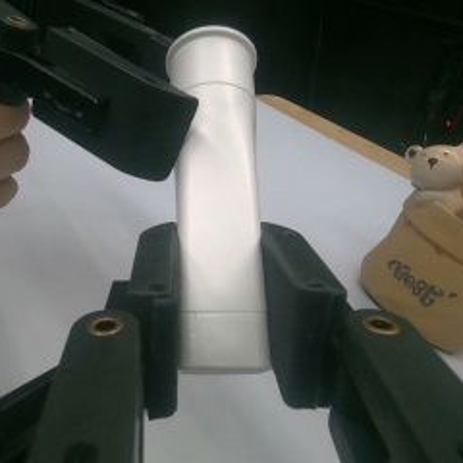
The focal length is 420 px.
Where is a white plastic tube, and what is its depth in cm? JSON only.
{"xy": [213, 54], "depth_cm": 10.3}
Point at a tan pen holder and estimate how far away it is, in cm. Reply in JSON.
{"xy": [448, 276], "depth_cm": 21.7}
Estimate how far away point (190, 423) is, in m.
0.186
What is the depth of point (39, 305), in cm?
23.0
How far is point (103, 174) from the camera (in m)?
0.356
